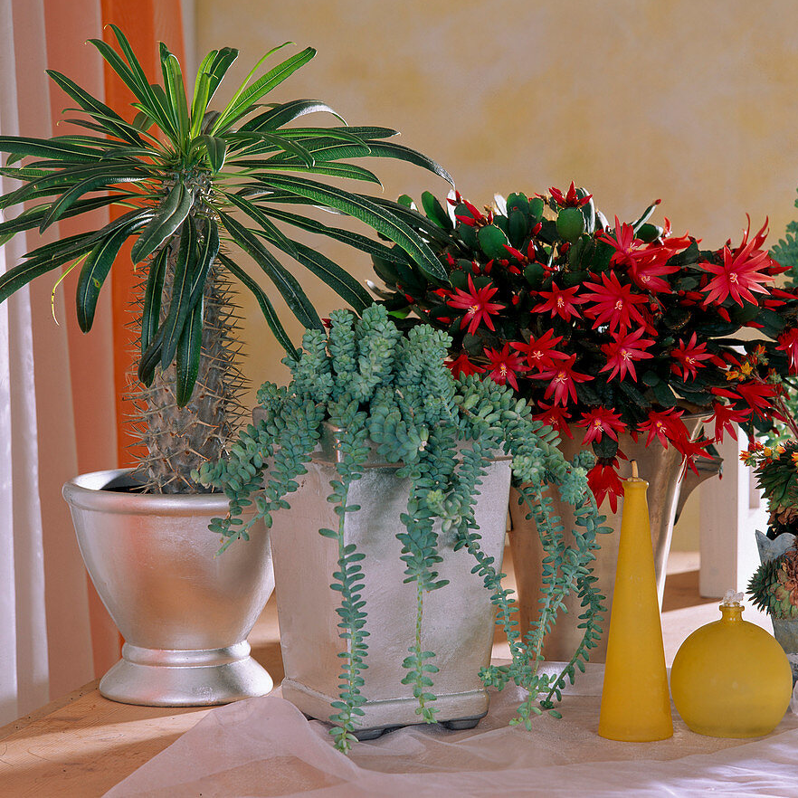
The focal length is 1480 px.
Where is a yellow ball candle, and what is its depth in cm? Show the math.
Location: (730, 678)
Opposite edges: (726, 594), (736, 737)
Apparent size = √((736 − 726)² + (737 − 594)²) = 143 px
Physical size ≈ 11.3 cm
Distance from the camera = focal length × physical size / apparent size = 1480 × 11.3 / 143 = 117.0 cm
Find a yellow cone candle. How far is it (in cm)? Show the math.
Location: (636, 635)
Opposite edges: (634, 461), (636, 740)
Apparent size = √((636 − 634)² + (740 − 461)²) = 279 px
Physical size ≈ 22.0 cm
Distance from the camera = focal length × physical size / apparent size = 1480 × 22.0 / 279 = 116.7 cm
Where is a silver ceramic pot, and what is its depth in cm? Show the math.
Location: (384, 598)
Opposite edges: (327, 428), (423, 720)
Apparent size = √((423 − 327)² + (720 − 428)²) = 307 px
Physical size ≈ 24.2 cm
Distance from the camera = focal length × physical size / apparent size = 1480 × 24.2 / 307 = 116.7 cm
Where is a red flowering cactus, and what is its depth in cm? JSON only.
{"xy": [615, 322], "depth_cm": 120.4}
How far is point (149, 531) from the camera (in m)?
1.219
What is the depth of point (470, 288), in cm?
123.6
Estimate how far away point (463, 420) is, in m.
1.135
